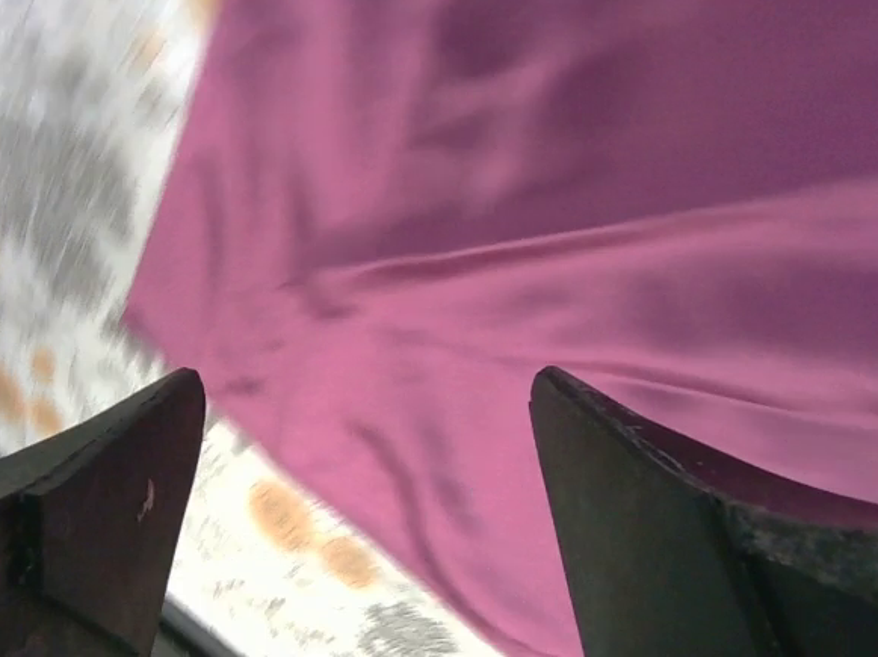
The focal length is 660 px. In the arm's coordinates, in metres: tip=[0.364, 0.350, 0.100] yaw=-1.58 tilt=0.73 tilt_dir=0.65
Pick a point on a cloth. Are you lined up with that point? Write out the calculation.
Cloth: pixel (611, 157)
Going straight down, the gripper lands at: (500, 279)
Error right in the image ≈ 0.033 m
Error up in the image ≈ 0.043 m
Image right, in the arm's axes = (cos(yaw), sin(yaw)) = (cos(-1.58), sin(-1.58)) = (-0.009, -1.000)
Image up, in the arm's axes = (-sin(yaw), cos(yaw)) = (1.000, -0.009)
Move = error right * image right + error up * image up = 0.033 * (-0.009, -1.000) + 0.043 * (1.000, -0.009) = (0.043, -0.033) m
Target = tip + move = (0.364, 0.350) + (0.043, -0.033) = (0.407, 0.317) m
Length of the move = sqrt(0.043^2 + (-0.033)^2) = 0.054 m
Lined up (within 0.02 m)? 0.054 >= 0.02, so no
